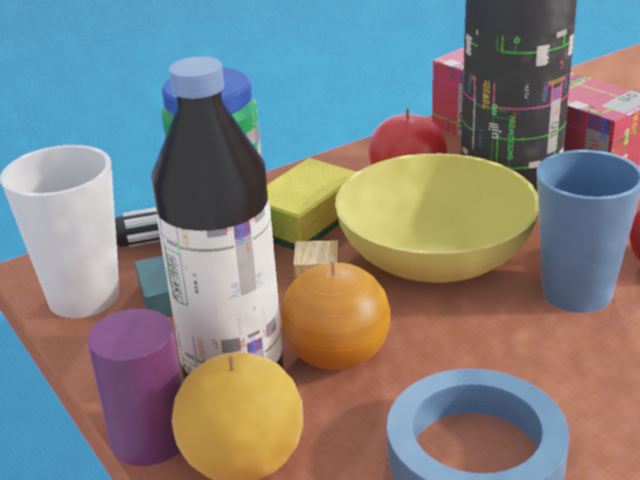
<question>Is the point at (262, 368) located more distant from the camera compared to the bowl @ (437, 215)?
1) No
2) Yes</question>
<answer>1) No</answer>
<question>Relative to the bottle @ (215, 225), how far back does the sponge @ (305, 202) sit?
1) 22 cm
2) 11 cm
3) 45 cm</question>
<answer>1) 22 cm</answer>
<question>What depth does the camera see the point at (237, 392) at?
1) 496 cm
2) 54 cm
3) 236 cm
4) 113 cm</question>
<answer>2) 54 cm</answer>
